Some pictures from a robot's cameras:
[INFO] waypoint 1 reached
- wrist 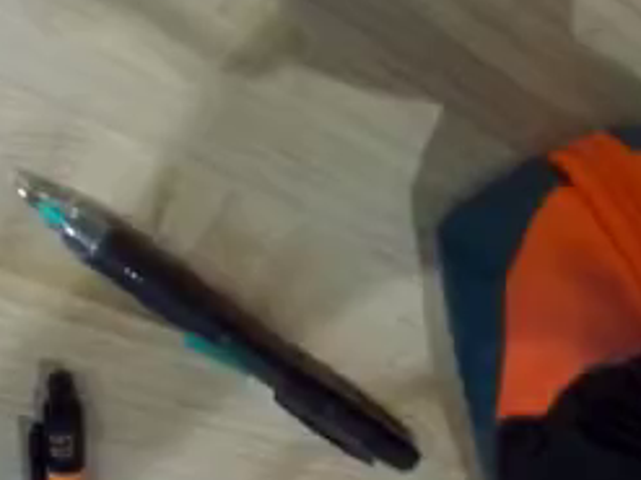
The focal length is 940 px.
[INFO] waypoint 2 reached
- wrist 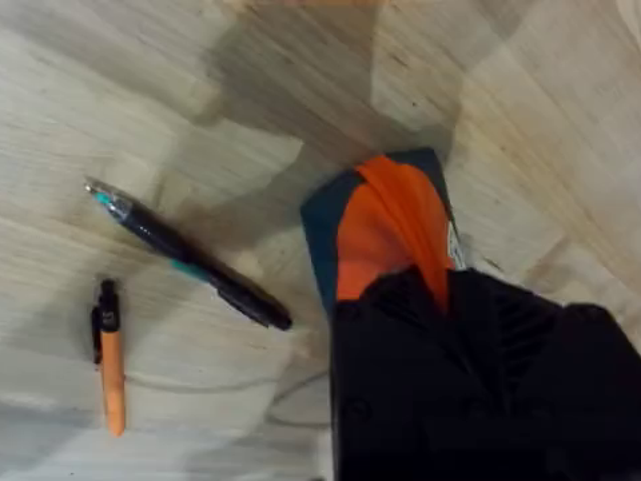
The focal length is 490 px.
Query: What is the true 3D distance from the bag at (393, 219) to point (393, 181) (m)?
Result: ~0.019m.
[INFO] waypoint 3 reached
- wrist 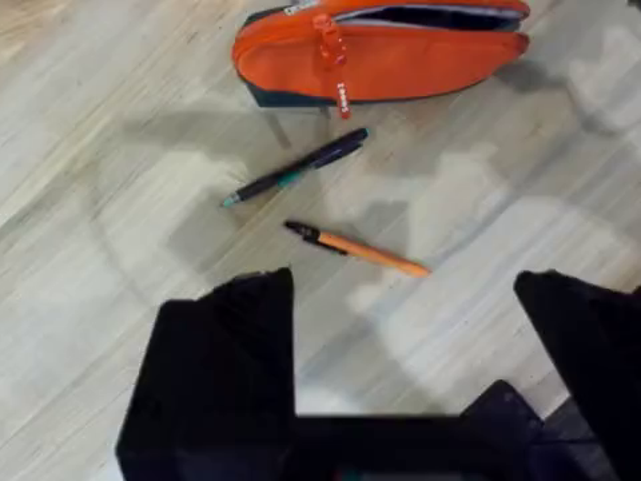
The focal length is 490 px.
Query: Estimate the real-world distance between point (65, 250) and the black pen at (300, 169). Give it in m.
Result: ~0.215m.
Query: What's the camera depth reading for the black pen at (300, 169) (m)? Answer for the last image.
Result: ~0.430m.
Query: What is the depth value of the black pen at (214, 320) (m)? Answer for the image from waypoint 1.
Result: ~0.250m.
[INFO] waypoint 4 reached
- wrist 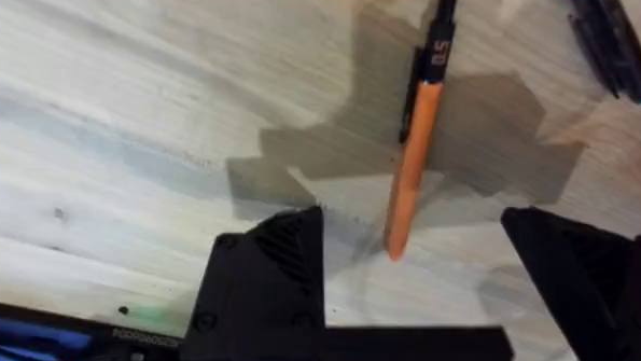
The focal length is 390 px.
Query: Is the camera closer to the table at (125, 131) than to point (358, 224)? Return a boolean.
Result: True
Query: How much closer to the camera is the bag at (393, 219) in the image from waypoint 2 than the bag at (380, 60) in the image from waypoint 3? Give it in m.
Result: 0.165m.
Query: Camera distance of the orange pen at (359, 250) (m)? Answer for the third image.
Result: ~0.448m.
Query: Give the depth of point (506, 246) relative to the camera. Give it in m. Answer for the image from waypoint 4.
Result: ~0.244m.
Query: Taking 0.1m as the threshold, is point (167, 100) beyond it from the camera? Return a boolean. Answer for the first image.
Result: True
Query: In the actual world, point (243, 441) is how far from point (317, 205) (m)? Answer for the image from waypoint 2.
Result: ~0.253m.
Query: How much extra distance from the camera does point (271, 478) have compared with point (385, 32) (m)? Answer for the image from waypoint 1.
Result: ~0.089m.
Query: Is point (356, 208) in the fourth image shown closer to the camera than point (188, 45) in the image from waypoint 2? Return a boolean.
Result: False
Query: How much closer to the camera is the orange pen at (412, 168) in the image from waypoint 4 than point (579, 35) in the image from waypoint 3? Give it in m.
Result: 0.277m.
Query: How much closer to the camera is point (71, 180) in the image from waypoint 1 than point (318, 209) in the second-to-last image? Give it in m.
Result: 0.218m.
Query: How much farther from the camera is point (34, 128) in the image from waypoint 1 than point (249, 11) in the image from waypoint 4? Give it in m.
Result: 0.068m.
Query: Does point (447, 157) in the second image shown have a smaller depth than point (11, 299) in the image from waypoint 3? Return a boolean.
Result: True
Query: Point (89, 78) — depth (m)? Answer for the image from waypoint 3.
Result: ~0.397m.
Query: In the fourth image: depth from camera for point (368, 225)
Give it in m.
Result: ~0.223m.
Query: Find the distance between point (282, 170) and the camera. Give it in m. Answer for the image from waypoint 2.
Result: ~0.235m.
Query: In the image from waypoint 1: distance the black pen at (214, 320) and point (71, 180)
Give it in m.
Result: ~0.050m.
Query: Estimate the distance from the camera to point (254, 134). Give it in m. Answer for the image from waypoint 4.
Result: ~0.181m.
